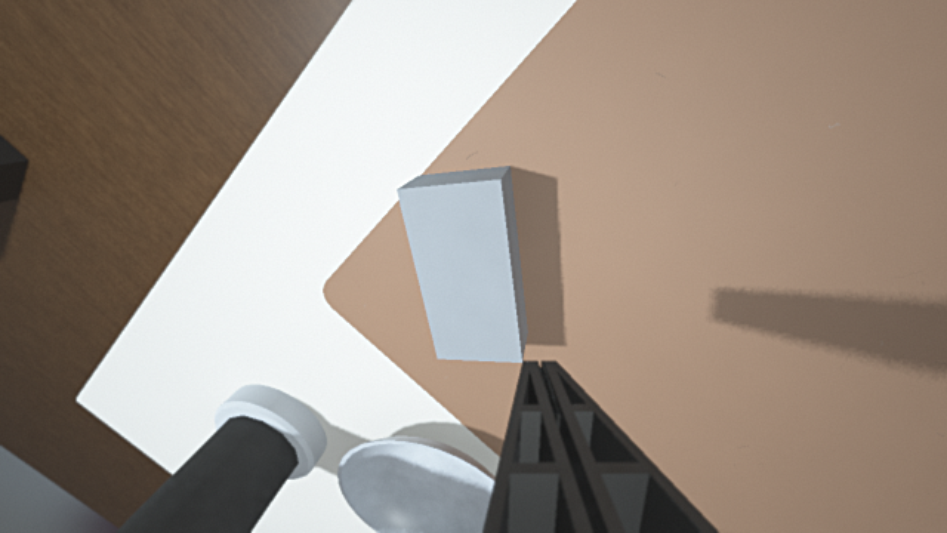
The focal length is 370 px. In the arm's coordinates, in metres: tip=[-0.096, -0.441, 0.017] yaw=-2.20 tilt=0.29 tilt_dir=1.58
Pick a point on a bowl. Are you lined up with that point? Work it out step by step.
Bowl: pixel (415, 486)
Spot straight below the gripper: (553, 252)
Gap right in the picture ≈ -0.089 m
Gap up in the picture ≈ -0.217 m
Picture right, in the arm's axes = (cos(yaw), sin(yaw)) = (cos(-2.20), sin(-2.20)) = (-0.589, -0.808)
Picture up, in the arm's axes = (-sin(yaw), cos(yaw)) = (0.808, -0.589)
Move = gap right × picture right + gap up × picture up = -0.089 × (-0.589, -0.808) + (-0.217) × (0.808, -0.589) = (-0.123, 0.200) m
Target = tip + move = (-0.096, -0.441) + (-0.123, 0.200) = (-0.219, -0.241) m
Length of the move = √((-0.123)² + 0.200²) = 0.235 m
Lined up (within 0.02 m)? 0.235 ≥ 0.02, so no
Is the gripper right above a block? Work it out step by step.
Block: pixel (468, 262)
Spot straight below the gripper: (553, 252)
Gap right in the picture ≈ -0.037 m
Gap up in the picture ≈ 0.003 m
Picture right, in the arm's axes = (cos(yaw), sin(yaw)) = (cos(-2.20), sin(-2.20)) = (-0.589, -0.808)
Picture up, in the arm's axes = (-sin(yaw), cos(yaw)) = (0.808, -0.589)
Move = gap right × picture right + gap up × picture up = -0.037 × (-0.589, -0.808) + 0.003 × (0.808, -0.589) = (0.024, 0.028) m
Target = tip + move = (-0.096, -0.441) + (0.024, 0.028) = (-0.072, -0.413) m
Length of the move = √(0.024² + 0.028²) = 0.037 m
Lined up (within 0.02 m)? 0.037 ≥ 0.02, so no
